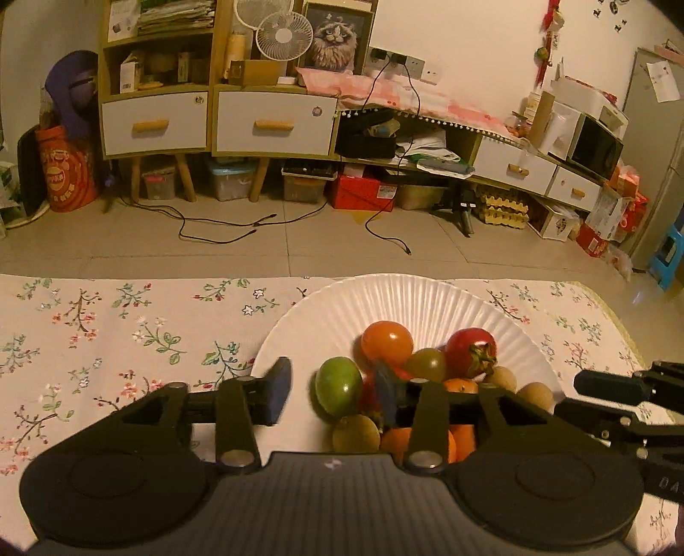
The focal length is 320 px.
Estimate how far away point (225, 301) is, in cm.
24.8
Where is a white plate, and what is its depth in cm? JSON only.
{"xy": [411, 300], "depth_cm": 23.9}
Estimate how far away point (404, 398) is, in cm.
10.2
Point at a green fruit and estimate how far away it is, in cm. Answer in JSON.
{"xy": [339, 385], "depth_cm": 16.9}
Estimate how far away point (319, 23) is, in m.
0.844
